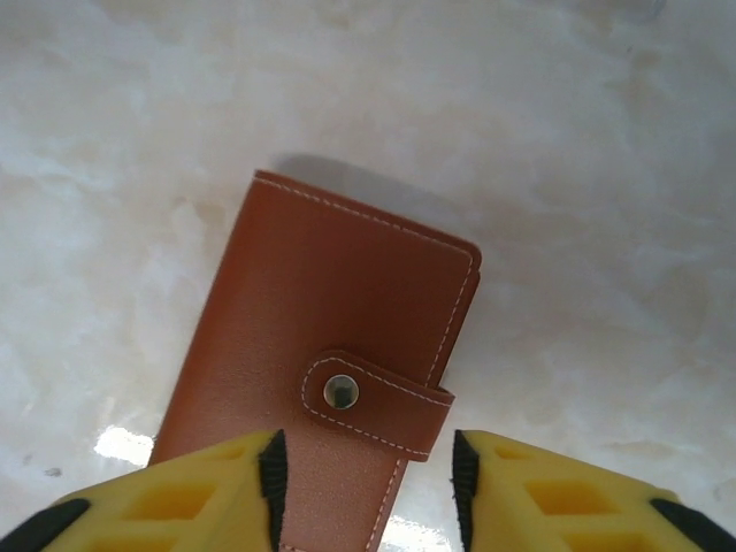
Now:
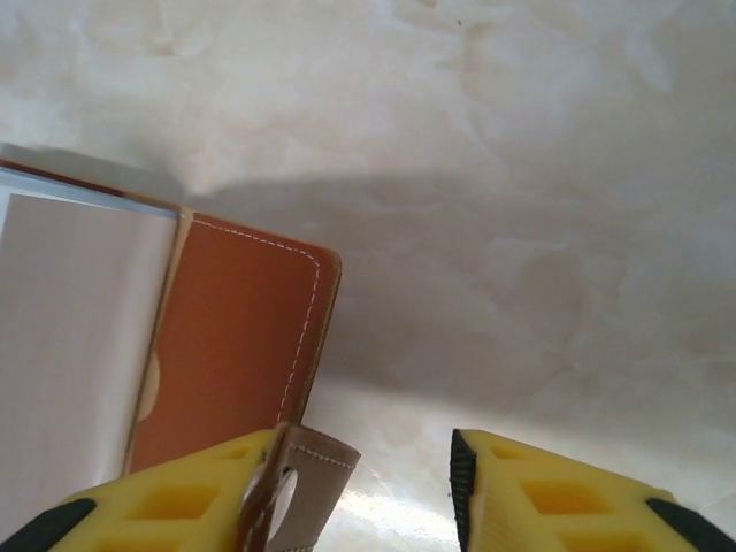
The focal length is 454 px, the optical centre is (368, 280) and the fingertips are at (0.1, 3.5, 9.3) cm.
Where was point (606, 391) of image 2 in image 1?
[720, 383]
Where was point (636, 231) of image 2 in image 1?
out of view
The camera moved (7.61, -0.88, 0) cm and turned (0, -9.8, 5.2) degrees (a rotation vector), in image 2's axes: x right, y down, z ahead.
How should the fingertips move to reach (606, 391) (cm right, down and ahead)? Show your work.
Match in image 1: (720, 383)
Lens distortion: small
With the camera's turn undone = (720, 383) rotated by (0, 9.8, -5.2) degrees = (875, 359)
Disparity in x = 875 - 606 = 269 px
Pixels from centre = 875 - 368 = 507 px
Depth = (focal length × move right - pixels from centre × move ahead) / disparity = (454 × 7.61 - 507 × 0) / 269 = (3454.94 - 0) / 269 = 3454.94 / 269 = 12.8 cm
Right of the camera = (x - centre x) × depth / focal length = (606 - 368) × 12.8 / 454 = 6.7 cm
Down from the camera = (y - centre y) × depth / focal length = (391 - 280) × 12.8 / 454 = 3.1 cm
From the fingertips = (right, down, depth) - fingertips = (6.7, 3.1, 12.8) - (0.1, 3.5, 9.3) = (6.6, -0.4, 3.5) cm
Would the fingertips close on that exact spot? no
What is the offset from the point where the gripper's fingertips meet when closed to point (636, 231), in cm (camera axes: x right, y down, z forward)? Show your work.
Match in image 1: out of view, so can't triangulate
Estimated depth ≈ 12.4 cm
Right of the camera = (x - centre x) × depth / focal length = (636 - 368) × 12.4 / 454 = 7.3 cm
Down from the camera = (y - centre y) × depth / focal length = (231 - 280) × 12.4 / 454 = -1.3 cm
From the fingertips = (right, down, depth) - fingertips = (7.3, -1.3, 12.4) - (0.1, 3.5, 9.3) = (7.2, -4.8, 3.1) cm
Would the fingertips close on that exact spot? no
